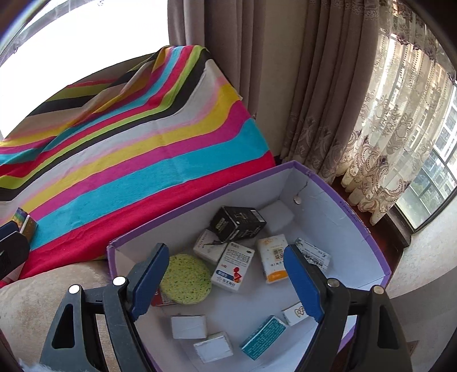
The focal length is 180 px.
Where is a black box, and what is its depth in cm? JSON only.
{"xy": [232, 224], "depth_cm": 23.4}
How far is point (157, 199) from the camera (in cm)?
21.8
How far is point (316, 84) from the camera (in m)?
0.601
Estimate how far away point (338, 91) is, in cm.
53.5
